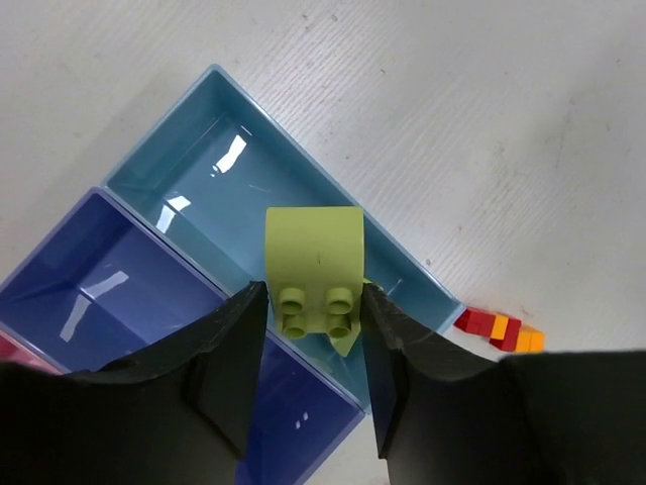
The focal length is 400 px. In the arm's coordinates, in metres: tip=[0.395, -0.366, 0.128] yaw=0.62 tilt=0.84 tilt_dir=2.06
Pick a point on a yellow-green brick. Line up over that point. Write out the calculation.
Yellow-green brick: pixel (315, 265)
Where the gripper would land: (310, 291)
Offset right in the image ≈ 0.000 m
Offset up in the image ≈ 0.011 m
Image right, in the arm's axes = (cos(yaw), sin(yaw)) = (cos(0.62), sin(0.62)) = (0.814, 0.581)
Image up, in the arm's axes = (-sin(yaw), cos(yaw)) = (-0.581, 0.814)
Move = offset right × image right + offset up × image up = 0.000 × (0.814, 0.581) + 0.011 × (-0.581, 0.814) = (-0.006, 0.009) m
Goal = tip + move = (0.395, -0.366) + (-0.006, 0.009) = (0.389, -0.357) m
Distance to move = √((-0.006)² + 0.009²) = 0.011 m
Lined up already (within 0.02 m)? 0.011 < 0.02, so yes
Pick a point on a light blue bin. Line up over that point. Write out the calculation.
Light blue bin: pixel (203, 172)
Where the gripper would land: (310, 291)
Offset right in the image ≈ -0.054 m
Offset up in the image ≈ 0.058 m
Image right, in the arm's axes = (cos(yaw), sin(yaw)) = (cos(0.62), sin(0.62)) = (0.814, 0.581)
Image up, in the arm's axes = (-sin(yaw), cos(yaw)) = (-0.581, 0.814)
Move = offset right × image right + offset up × image up = -0.054 × (0.814, 0.581) + 0.058 × (-0.581, 0.814) = (-0.078, 0.016) m
Goal = tip + move = (0.395, -0.366) + (-0.078, 0.016) = (0.317, -0.350) m
Distance to move = √((-0.078)² + 0.016²) = 0.080 m
Lined up already (within 0.02 m)? 0.080 ≥ 0.02, so no
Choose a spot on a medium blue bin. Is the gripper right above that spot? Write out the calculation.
Medium blue bin: pixel (112, 288)
Where the gripper would land: (310, 291)
Offset right in the image ≈ -0.111 m
Offset up in the image ≈ -0.012 m
Image right, in the arm's axes = (cos(yaw), sin(yaw)) = (cos(0.62), sin(0.62)) = (0.814, 0.581)
Image up, in the arm's axes = (-sin(yaw), cos(yaw)) = (-0.581, 0.814)
Move = offset right × image right + offset up × image up = -0.111 × (0.814, 0.581) + (-0.012) × (-0.581, 0.814) = (-0.083, -0.074) m
Goal = tip + move = (0.395, -0.366) + (-0.083, -0.074) = (0.312, -0.440) m
Distance to move = √((-0.083)² + (-0.074)²) = 0.111 m
Lined up (within 0.02 m)? 0.111 ≥ 0.02, so no
